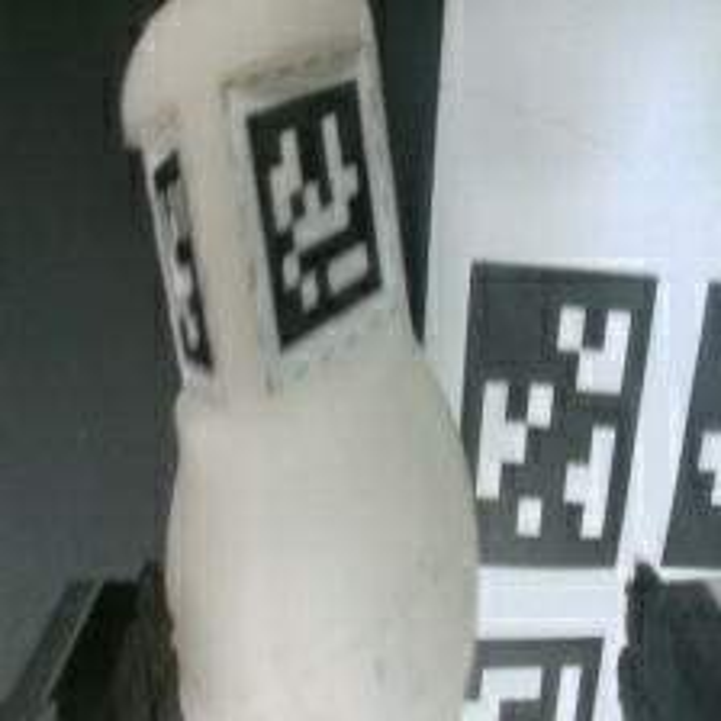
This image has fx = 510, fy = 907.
> Find the distance between point (439, 317) and point (436, 197). Use cm. Number only.
1.7
> Judging by depth only, is point (548, 655) nearer to the viewer than point (436, 197)?
No.
> the depth at point (439, 317) (cm)? Number only.
12.8
> Estimate the camera's range to point (609, 587). Use cm. Number only.
14.6
> Give me the range from the camera to point (162, 329). Use cm. Number only.
12.3
> What's the distance from my viewpoint to point (539, 339) (cm)? Number only.
13.1
> Is point (329, 568) in excess of 5 cm from the lens?
Yes.
> Give an estimate of the distance between point (329, 568) and point (548, 655). Use cm. Number only.
9.7
